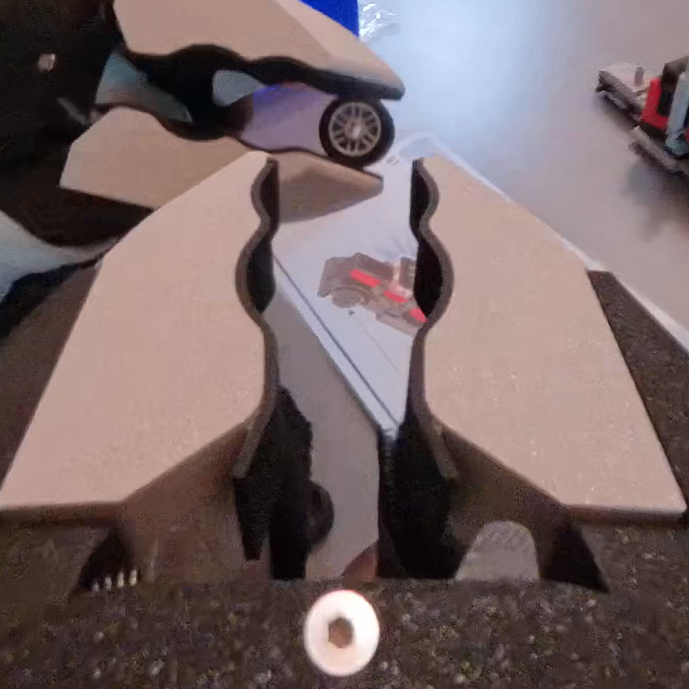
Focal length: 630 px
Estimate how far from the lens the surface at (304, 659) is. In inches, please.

2.2 inches

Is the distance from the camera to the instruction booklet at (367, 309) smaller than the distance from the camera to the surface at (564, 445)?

no

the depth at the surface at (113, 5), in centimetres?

17.1 centimetres

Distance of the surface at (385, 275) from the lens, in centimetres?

31.2 centimetres

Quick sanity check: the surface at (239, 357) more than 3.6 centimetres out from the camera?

yes

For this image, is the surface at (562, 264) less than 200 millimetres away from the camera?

yes

